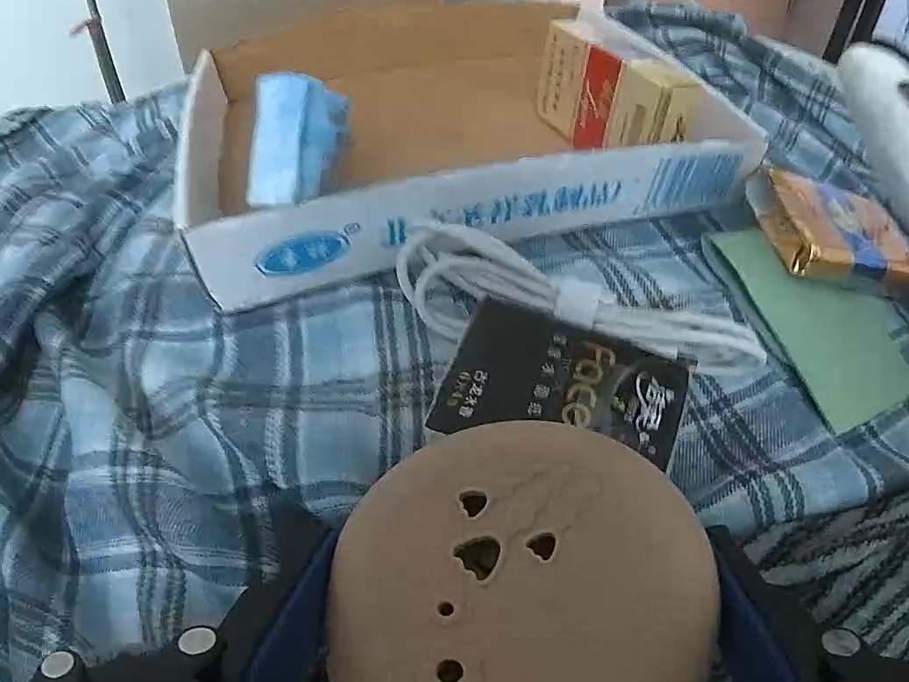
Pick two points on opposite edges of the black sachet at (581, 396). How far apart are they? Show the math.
Actual size ≈ 6.2 cm
Endpoints: (452, 362), (679, 423)
Size in pixels = √((679 - 452)² + (423 - 362)²) = 235 px
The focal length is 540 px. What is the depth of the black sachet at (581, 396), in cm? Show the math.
Distance from the camera = focal length × actual size / size in pixels = 540 × 6.2 / 235 = 14.2 cm
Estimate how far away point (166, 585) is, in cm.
11.8
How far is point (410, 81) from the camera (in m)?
0.28
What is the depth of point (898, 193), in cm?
8.9
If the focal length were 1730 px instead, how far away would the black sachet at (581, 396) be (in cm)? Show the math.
Distance from the camera = focal length × actual size / size in pixels = 1730 × 6.2 / 235 = 45.6 cm
